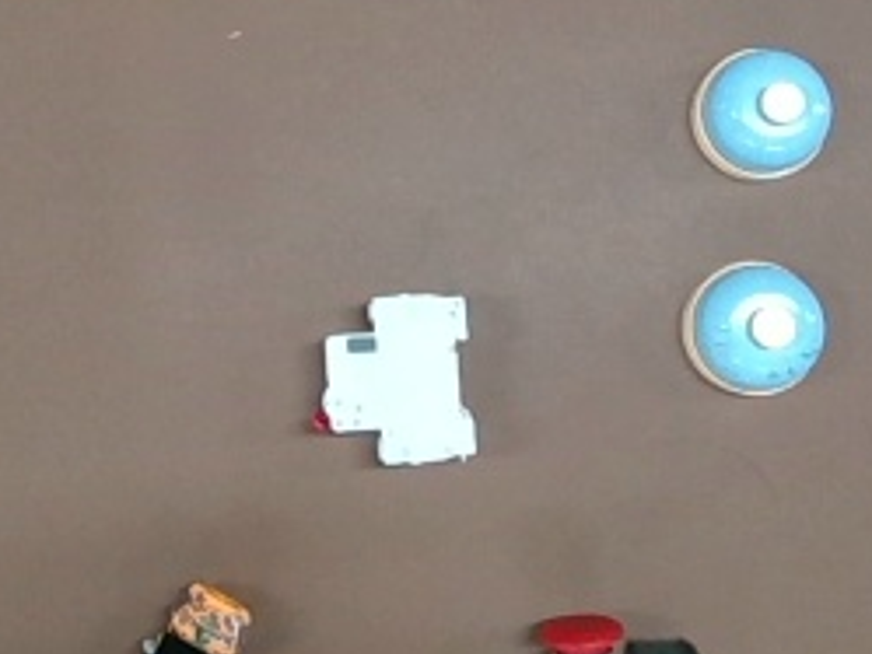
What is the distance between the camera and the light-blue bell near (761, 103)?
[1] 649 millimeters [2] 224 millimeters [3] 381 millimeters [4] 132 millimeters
1
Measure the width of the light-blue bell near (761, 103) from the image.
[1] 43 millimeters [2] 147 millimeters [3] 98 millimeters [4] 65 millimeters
4
